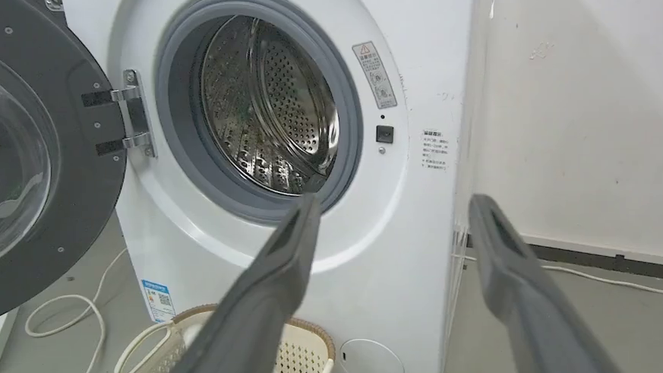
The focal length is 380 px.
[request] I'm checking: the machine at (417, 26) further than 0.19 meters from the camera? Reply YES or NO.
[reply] YES.
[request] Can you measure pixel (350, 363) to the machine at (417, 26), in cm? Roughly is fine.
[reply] Around 54 centimeters.
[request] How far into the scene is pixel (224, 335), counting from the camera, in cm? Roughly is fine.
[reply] Around 7 centimeters.
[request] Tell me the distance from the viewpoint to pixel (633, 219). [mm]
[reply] Around 824 millimeters.
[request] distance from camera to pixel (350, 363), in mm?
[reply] Around 637 millimeters.
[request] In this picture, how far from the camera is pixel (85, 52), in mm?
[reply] Around 555 millimeters.
